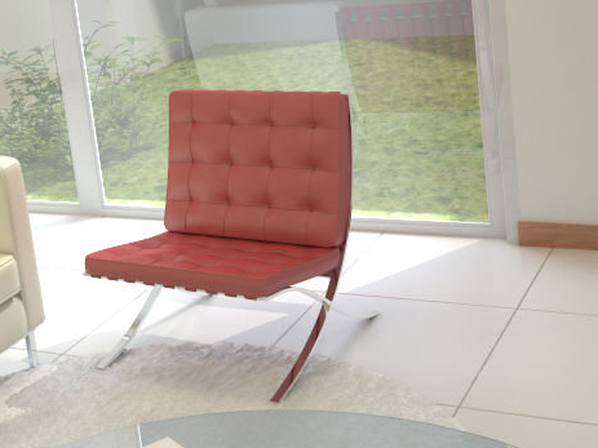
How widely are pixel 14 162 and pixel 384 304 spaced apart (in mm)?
1398

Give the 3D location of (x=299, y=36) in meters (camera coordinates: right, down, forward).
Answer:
(0.00, -0.77, 4.71)

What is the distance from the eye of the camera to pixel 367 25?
458cm

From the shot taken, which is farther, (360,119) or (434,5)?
(360,119)

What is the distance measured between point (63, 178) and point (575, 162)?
7.92 feet

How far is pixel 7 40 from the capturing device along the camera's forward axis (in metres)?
5.33

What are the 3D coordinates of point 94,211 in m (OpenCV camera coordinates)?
(-0.97, -0.06, 5.44)

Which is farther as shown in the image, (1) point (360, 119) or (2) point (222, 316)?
(1) point (360, 119)

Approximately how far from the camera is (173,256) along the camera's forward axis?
12.2ft

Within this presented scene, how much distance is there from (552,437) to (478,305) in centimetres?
90

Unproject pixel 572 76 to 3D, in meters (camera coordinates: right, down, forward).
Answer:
(1.00, -0.54, 4.26)

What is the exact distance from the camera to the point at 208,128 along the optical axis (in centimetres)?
399

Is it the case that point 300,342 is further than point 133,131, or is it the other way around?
point 133,131

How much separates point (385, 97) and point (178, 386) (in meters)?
1.59

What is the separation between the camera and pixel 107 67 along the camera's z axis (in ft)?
16.9

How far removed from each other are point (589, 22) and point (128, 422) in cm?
215

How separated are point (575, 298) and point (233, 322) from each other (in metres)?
1.17

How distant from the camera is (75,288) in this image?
458cm

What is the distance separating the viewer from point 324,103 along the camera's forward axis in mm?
3766

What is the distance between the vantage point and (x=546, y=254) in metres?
4.45

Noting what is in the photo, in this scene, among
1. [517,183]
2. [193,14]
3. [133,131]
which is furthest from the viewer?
[133,131]

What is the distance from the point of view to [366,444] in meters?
2.47

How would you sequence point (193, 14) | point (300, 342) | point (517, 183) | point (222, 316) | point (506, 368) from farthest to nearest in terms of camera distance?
point (193, 14)
point (517, 183)
point (222, 316)
point (300, 342)
point (506, 368)
